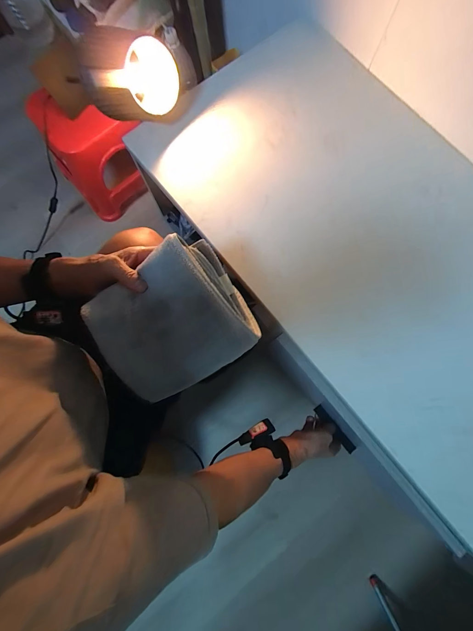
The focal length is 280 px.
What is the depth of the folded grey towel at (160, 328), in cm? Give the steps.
Opposite edges: (104, 359), (230, 280)
Physical size: about 19.5 cm
Size in the image = sqrt((230 - 104)^2 + (359 - 280)^2) = 149 px
Depth = focal length * physical size / size in the image = 280 * 19.5 / 149 = 36.6 cm
